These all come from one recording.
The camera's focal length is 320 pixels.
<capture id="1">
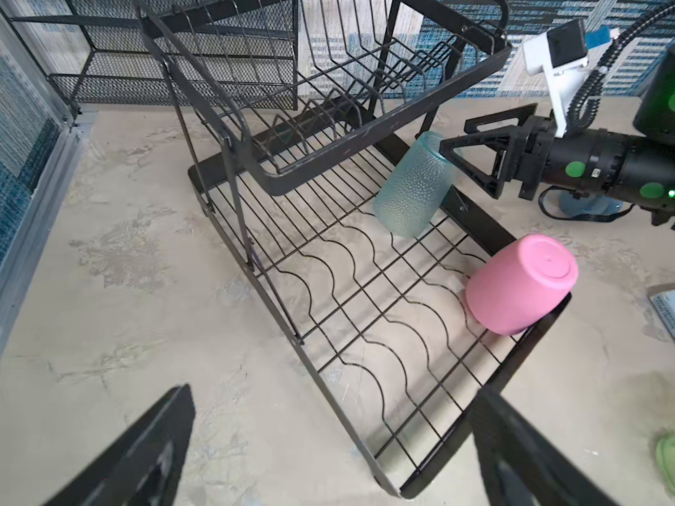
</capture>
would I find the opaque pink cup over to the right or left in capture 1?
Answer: right
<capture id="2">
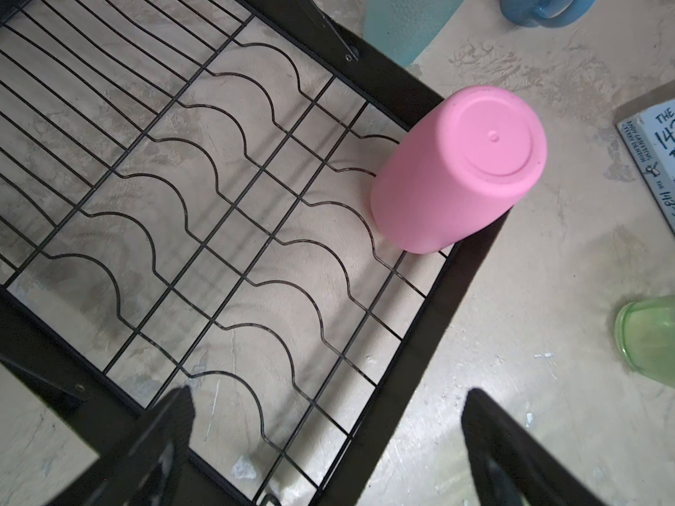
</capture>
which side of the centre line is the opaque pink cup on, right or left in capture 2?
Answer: right
